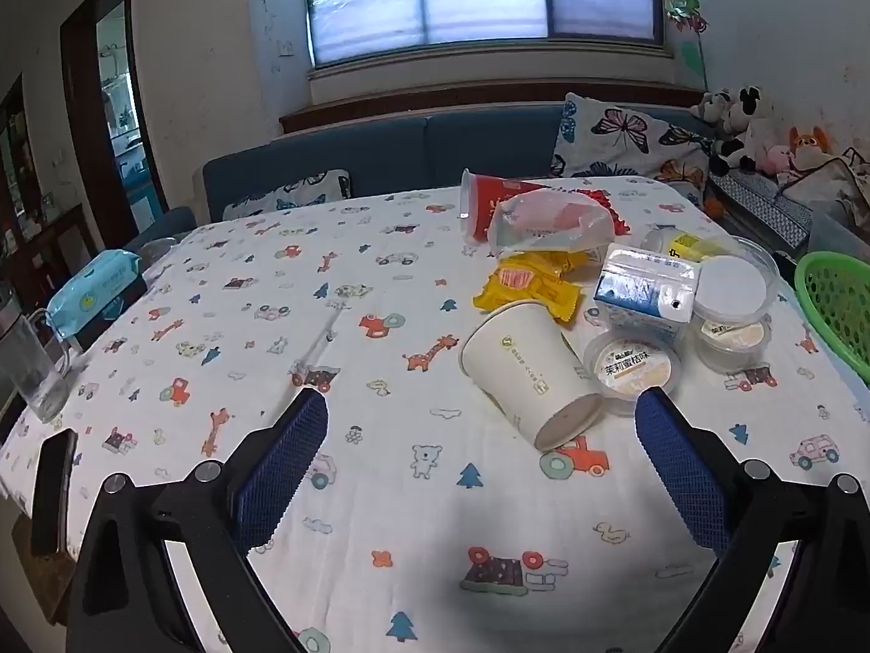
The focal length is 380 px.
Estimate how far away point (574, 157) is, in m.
1.24
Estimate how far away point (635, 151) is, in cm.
118.7
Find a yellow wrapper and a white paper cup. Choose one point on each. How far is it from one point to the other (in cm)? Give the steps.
Yellow wrapper: at (529, 287), depth ≈ 34.8 cm
White paper cup: at (529, 371), depth ≈ 22.3 cm
Difference in the image plane ≈ 5.1 cm
Depth difference = 34.8 − 22.3 = 12.5 cm
Total distance = √(difference in the image plane² + depth difference²) = √(5.1² + 12.5²) = 13.5 cm
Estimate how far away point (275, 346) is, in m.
0.34
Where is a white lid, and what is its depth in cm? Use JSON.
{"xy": [731, 287], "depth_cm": 27.9}
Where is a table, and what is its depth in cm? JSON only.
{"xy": [368, 489], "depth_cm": 21.3}
